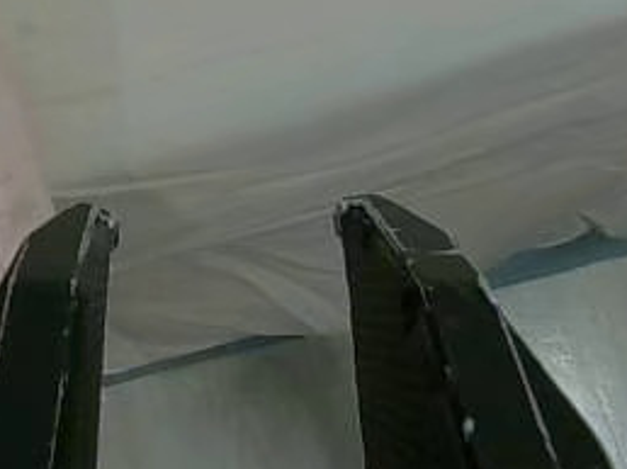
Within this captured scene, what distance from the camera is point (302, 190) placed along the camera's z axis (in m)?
0.355

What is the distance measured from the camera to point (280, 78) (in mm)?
327

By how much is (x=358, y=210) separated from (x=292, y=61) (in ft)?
0.749

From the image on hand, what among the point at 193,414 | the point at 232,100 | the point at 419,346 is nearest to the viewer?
the point at 419,346

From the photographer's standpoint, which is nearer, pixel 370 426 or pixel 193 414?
pixel 370 426

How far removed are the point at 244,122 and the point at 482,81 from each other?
8.1cm

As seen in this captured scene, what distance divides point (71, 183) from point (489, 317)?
256 millimetres

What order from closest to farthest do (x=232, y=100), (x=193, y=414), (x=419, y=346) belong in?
(x=419, y=346) < (x=232, y=100) < (x=193, y=414)

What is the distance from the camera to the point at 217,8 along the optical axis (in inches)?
12.88

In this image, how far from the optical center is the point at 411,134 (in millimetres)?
348

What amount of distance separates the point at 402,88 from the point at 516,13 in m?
0.044

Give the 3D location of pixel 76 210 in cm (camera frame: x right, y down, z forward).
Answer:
(-2.6, -0.3, 10.6)

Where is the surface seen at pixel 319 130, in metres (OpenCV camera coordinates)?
(0.002, -0.036, 0.335)

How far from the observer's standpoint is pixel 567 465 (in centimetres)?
7.8

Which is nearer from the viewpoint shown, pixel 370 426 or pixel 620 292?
pixel 370 426

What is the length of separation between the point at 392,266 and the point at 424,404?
1.4cm

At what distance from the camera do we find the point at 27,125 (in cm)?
32.1

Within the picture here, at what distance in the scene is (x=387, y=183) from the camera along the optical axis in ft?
1.207

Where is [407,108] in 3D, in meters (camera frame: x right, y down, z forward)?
(0.031, -0.043, 0.338)

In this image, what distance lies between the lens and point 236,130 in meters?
0.327

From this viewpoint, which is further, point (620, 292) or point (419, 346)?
point (620, 292)

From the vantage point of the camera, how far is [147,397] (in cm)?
74.7

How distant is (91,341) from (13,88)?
0.247 metres
